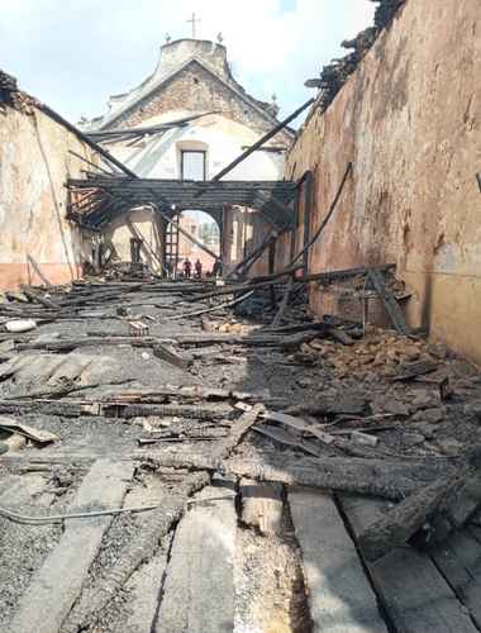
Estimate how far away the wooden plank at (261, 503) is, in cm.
223.4
